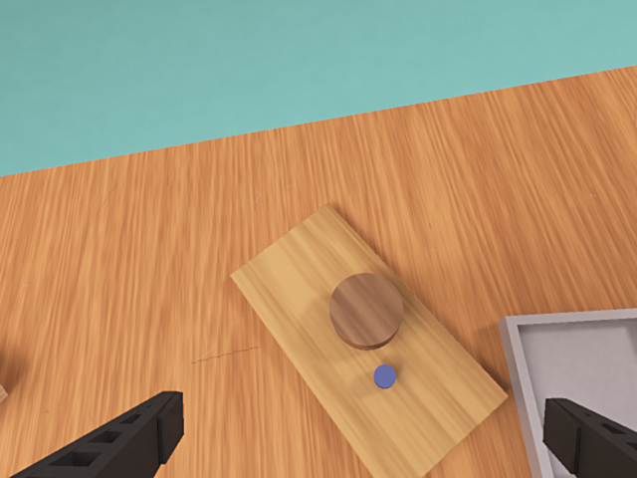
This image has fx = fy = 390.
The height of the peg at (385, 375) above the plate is 0.011 metres.
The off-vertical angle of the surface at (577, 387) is 90°.
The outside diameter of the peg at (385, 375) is 0.011 metres.
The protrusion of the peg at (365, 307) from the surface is 0.017 metres.
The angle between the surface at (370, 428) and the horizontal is 0°.
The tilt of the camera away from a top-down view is 25°.
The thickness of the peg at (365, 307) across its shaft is 0.038 metres.
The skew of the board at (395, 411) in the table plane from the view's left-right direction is 52°.
